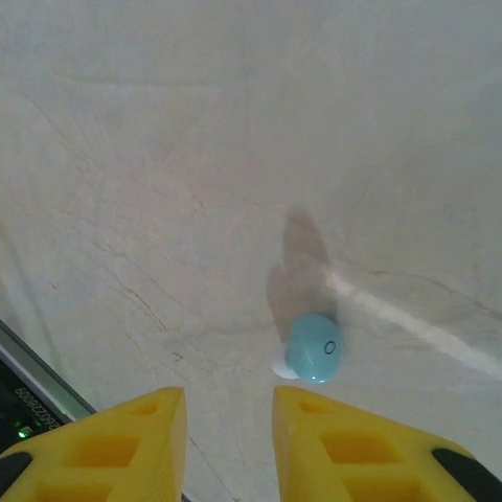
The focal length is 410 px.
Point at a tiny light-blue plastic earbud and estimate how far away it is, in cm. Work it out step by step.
Pixel: (313, 356)
Endpoints: (306, 380), (322, 315)
Size in pixels = √((322 − 306)² + (380 − 315)²) = 67 px
Physical size ≈ 2.1 cm
Depth = focal length × physical size / size in pixels = 410 × 2.1 / 67 = 12.9 cm
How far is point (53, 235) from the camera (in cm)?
20.4
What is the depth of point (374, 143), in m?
0.110
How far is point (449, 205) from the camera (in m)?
0.104
